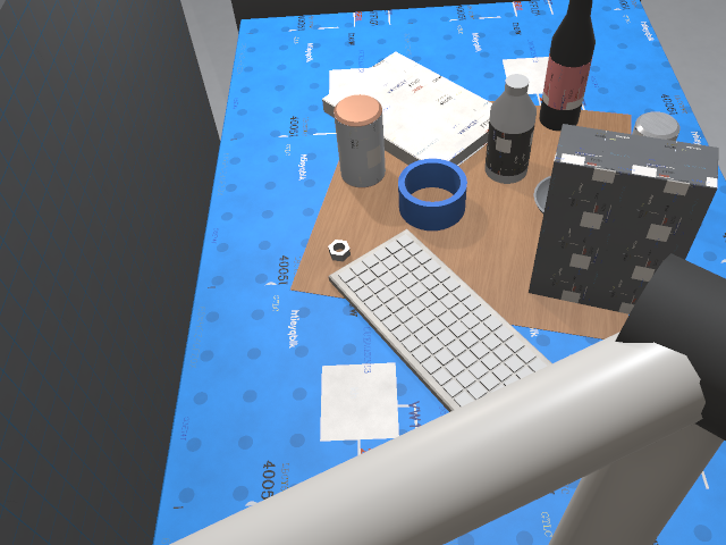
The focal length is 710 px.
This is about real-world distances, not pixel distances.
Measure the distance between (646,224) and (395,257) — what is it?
0.315 meters

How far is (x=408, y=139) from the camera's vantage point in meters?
1.061

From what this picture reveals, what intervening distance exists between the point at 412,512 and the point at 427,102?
0.875m

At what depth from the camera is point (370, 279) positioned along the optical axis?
91.0cm

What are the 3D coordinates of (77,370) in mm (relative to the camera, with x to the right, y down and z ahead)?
(-331, 114, 825)

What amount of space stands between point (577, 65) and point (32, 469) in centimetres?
84.6

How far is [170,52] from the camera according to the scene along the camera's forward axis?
4.110 feet

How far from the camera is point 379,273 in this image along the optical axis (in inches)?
36.05

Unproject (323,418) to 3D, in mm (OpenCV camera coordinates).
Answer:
(-45, 166, 811)

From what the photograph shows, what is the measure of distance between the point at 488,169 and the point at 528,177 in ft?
0.193

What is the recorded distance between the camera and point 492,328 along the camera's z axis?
851 mm

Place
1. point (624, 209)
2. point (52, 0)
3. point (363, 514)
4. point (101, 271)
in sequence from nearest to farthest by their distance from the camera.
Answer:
point (363, 514)
point (624, 209)
point (52, 0)
point (101, 271)

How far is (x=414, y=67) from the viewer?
1.170 meters

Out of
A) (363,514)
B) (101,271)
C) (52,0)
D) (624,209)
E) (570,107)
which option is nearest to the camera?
(363,514)

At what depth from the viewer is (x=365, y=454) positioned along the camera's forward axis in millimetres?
351

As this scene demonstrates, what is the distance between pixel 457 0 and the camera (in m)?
1.317

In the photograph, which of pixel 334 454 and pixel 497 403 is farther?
pixel 334 454

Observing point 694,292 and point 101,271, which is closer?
point 694,292

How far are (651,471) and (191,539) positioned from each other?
24.5cm

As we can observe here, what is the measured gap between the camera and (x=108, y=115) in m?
0.955

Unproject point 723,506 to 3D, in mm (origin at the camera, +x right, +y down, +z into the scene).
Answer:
(365, 237, 721)

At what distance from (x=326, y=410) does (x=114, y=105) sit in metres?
0.515

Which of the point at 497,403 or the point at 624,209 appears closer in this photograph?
the point at 497,403
